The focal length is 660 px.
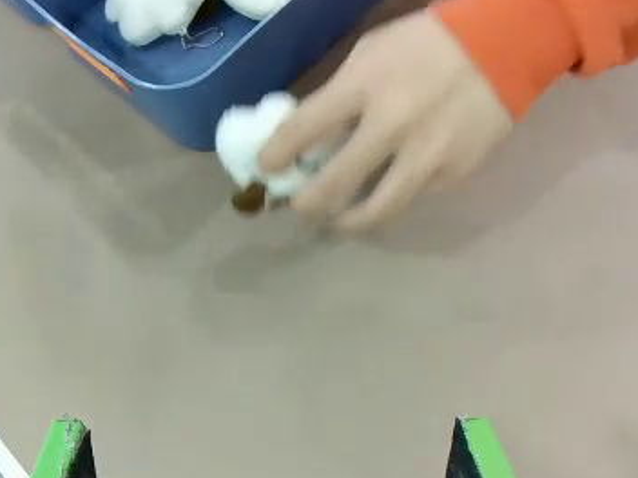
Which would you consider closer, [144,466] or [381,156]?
[381,156]

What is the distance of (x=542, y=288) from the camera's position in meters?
0.424

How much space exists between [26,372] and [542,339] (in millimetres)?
351

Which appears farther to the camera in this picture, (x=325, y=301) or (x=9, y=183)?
(x=9, y=183)

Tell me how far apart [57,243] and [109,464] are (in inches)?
6.51

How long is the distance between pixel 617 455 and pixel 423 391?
5.45 inches

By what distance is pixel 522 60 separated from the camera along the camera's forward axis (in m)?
0.338

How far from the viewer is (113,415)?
405 mm

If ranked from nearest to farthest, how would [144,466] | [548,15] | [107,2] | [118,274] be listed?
[548,15], [144,466], [118,274], [107,2]

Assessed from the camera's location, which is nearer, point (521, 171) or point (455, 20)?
point (455, 20)

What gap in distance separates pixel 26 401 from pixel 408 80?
1.059 ft

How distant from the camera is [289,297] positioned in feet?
1.408

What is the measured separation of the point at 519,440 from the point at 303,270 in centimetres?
18.0

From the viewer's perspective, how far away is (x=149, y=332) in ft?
1.392

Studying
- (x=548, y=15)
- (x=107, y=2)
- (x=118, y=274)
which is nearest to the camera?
(x=548, y=15)

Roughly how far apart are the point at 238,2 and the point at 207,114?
0.364 ft

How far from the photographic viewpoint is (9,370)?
1.371 feet

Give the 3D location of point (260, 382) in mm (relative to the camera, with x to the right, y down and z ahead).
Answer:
(-37, 92, 410)

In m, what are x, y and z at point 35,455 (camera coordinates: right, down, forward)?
(-0.189, 0.146, 0.396)

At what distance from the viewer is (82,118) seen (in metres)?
0.490

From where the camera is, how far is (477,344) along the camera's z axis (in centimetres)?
41.3

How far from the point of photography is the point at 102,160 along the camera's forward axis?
0.474 metres

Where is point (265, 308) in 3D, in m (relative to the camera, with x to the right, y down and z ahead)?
(-0.035, 0.046, 0.427)
